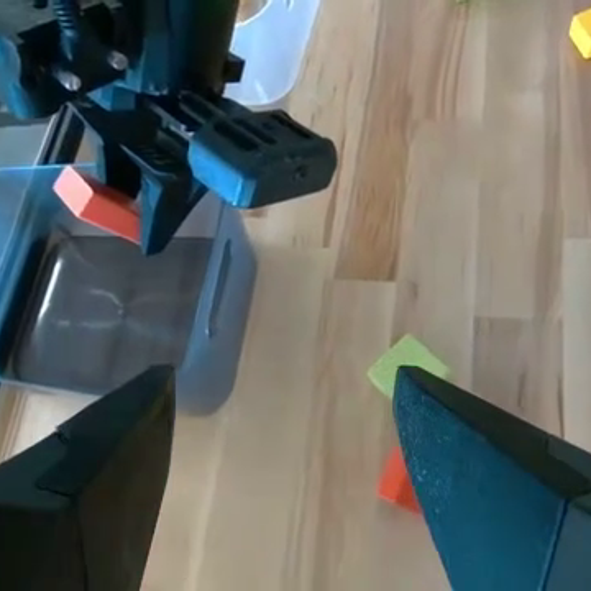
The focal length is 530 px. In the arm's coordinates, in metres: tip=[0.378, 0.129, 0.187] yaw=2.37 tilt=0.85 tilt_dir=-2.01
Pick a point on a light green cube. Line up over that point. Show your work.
Light green cube: at (407, 353)
Going straight down, the gripper lands at: (393, 483)
Gap right in the image ≈ 0.016 m
Gap up in the image ≈ 0.063 m
Image right, in the arm's axes = (cos(yaw), sin(yaw)) = (cos(2.37), sin(2.37)) = (-0.717, 0.697)
Image up, in the arm's axes = (-sin(yaw), cos(yaw)) = (-0.697, -0.717)
Move = gap right × image right + gap up × image up = 0.016 × (-0.717, 0.697) + 0.063 × (-0.697, -0.717) = (-0.055, -0.034) m
Target = tip + move = (0.378, 0.129) + (-0.055, -0.034) = (0.323, 0.095) m
Length of the move = √((-0.055)² + (-0.034)²) = 0.065 m
Lined up to begin with (within 0.02 m)? 0.065 ≥ 0.02, so no
